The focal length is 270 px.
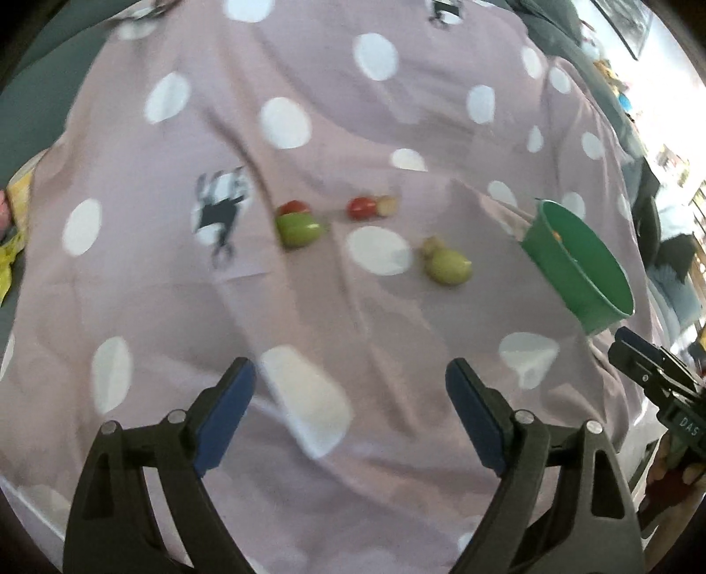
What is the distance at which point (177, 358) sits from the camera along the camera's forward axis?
0.168m

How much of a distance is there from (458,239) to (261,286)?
0.235 meters

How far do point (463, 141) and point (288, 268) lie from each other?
363 millimetres

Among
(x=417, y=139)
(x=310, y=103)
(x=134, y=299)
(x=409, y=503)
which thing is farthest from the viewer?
(x=417, y=139)

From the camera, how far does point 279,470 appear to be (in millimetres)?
139

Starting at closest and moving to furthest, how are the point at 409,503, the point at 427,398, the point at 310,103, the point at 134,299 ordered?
1. the point at 409,503
2. the point at 427,398
3. the point at 134,299
4. the point at 310,103

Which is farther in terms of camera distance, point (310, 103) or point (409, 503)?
point (310, 103)

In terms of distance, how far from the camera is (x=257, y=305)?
0.582 ft

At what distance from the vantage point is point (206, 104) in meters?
0.218

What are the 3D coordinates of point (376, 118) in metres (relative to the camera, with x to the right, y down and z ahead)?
(0.033, -0.239, 0.323)

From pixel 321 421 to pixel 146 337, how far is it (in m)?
0.157

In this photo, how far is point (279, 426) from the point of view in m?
0.157

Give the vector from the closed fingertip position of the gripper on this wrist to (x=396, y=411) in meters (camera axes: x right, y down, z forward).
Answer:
(0.027, 0.040, 0.023)

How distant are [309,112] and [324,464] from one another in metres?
0.359

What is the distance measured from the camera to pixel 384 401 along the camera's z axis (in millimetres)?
161

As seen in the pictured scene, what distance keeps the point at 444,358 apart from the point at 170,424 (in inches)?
7.72

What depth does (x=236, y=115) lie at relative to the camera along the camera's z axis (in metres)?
0.224

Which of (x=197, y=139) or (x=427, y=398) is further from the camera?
(x=197, y=139)

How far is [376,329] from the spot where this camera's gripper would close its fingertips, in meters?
0.091

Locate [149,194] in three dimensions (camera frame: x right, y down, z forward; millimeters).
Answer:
(-218, -101, 217)

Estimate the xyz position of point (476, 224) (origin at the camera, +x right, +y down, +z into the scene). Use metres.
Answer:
(0.155, -0.082, 0.310)

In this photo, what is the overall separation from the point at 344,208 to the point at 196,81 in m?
0.249

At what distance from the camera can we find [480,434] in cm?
7.4

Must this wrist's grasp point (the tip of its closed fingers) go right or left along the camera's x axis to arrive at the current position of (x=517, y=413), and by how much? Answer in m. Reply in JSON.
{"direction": "right", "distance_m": 0.053}

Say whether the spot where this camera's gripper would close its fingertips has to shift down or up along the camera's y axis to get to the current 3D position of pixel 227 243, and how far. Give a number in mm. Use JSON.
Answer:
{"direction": "up", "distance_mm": 72}

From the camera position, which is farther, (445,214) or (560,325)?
(445,214)

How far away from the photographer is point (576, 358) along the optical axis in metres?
0.204
